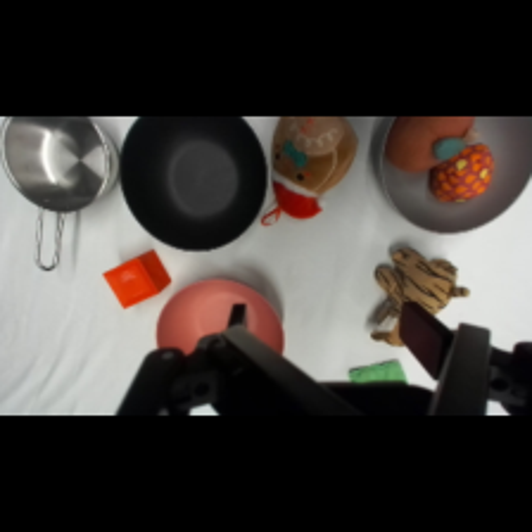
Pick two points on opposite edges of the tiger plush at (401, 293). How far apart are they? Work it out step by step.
Real size ≈ 13.2 cm
Opposite edges: (370, 319), (445, 260)
Size in the image = √((445 - 370)² + (319 - 260)²) = 95 px
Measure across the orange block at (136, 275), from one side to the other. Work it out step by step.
Real size ≈ 5.7 cm
Opposite edges: (128, 260), (148, 298)
Size in the image = √((148 - 128)² + (298 - 260)²) = 43 px
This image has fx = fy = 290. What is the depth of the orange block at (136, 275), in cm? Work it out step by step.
Distance from the camera = focal length · real size / size in the image = 290 · 5.7 / 43 = 38.4 cm
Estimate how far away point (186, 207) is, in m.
0.405
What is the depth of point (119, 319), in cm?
45.3
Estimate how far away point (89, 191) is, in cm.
39.6
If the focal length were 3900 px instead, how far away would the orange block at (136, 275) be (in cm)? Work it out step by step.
Distance from the camera = focal length · real size / size in the image = 3900 · 5.7 / 43 = 517.0 cm
